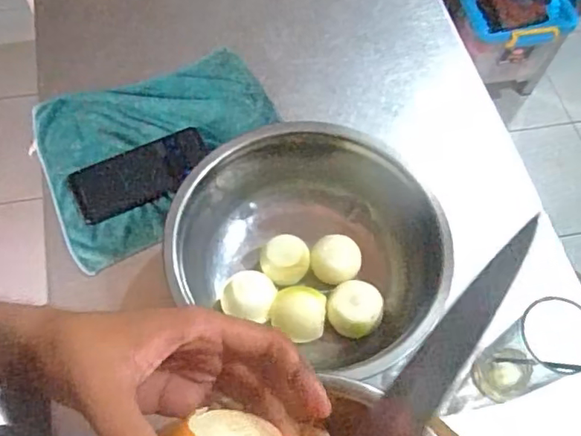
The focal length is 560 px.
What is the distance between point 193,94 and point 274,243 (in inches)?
10.54

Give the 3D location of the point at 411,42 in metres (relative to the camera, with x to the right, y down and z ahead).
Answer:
(0.178, -0.258, 0.835)

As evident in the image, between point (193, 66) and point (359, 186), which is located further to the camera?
point (193, 66)

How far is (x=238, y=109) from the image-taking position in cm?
76.4

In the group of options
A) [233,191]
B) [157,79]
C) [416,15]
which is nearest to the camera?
[233,191]

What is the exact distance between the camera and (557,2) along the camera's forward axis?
63.68 inches

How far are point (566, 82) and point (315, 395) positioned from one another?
192.1cm

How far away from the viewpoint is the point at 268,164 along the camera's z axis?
0.644 m

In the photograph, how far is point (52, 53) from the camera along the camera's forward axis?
0.810 metres

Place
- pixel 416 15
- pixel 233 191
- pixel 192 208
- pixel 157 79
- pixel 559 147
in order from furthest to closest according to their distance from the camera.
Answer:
1. pixel 559 147
2. pixel 416 15
3. pixel 157 79
4. pixel 233 191
5. pixel 192 208

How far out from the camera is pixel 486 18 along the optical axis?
163.0cm

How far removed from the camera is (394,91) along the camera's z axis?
0.793 m

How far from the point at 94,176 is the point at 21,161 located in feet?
3.996

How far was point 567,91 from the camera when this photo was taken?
1.917 metres

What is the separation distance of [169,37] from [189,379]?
0.597 m

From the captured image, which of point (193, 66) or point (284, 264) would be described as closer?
point (284, 264)

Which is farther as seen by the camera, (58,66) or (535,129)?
(535,129)

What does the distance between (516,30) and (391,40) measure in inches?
34.47

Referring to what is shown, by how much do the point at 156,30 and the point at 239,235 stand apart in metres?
0.360

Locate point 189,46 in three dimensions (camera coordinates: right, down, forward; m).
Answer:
(-0.143, -0.243, 0.805)

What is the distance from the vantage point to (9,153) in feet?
5.876

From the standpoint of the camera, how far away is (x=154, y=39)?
2.660ft

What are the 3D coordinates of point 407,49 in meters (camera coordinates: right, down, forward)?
(0.172, -0.247, 0.831)
